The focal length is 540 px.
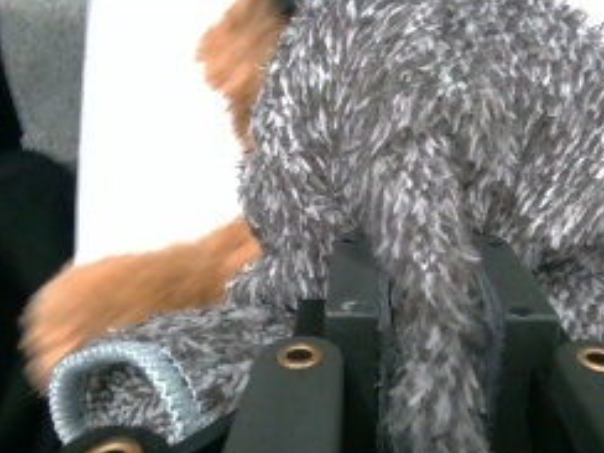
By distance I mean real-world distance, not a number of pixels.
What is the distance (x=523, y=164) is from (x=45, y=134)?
3.979ft

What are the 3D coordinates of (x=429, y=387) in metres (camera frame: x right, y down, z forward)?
(0.019, 0.024, 0.077)

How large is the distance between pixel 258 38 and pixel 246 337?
149mm

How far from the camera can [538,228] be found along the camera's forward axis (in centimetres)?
10.1

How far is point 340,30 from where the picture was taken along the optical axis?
4.36 inches

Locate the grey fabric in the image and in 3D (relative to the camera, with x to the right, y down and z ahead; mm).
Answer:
(434, 256), at (22, 5, 85)

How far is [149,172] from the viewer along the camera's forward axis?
0.267 m

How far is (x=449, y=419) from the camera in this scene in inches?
2.96

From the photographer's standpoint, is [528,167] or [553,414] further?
[528,167]

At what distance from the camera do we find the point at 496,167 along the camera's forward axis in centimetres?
9.7

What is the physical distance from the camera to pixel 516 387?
0.074 metres

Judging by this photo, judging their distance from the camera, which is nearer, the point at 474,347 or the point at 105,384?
the point at 474,347

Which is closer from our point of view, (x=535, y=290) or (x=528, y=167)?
(x=535, y=290)

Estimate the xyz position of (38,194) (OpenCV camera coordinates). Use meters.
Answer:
(-0.166, -0.020, 0.362)

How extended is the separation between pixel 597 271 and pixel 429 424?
51 millimetres

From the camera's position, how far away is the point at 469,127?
0.310 ft

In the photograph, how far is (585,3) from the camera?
335mm
